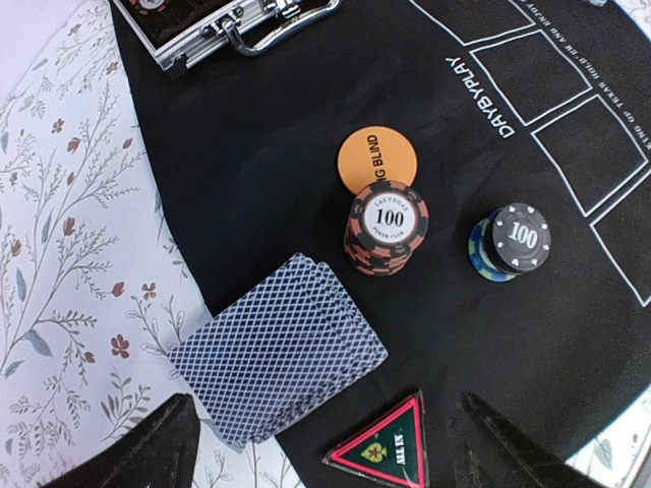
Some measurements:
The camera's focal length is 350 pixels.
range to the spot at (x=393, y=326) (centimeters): 18.8
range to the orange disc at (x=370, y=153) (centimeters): 20.7
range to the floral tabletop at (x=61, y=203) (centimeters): 22.7
